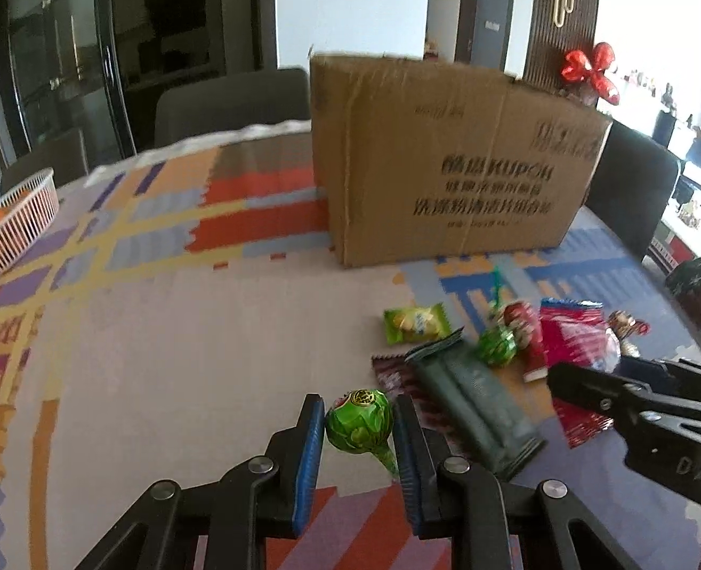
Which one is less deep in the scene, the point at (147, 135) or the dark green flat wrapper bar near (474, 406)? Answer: The dark green flat wrapper bar near (474, 406).
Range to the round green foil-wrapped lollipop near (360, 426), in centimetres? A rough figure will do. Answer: 10 centimetres.
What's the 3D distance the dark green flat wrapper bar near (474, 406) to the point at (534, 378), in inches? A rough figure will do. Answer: 2 inches.
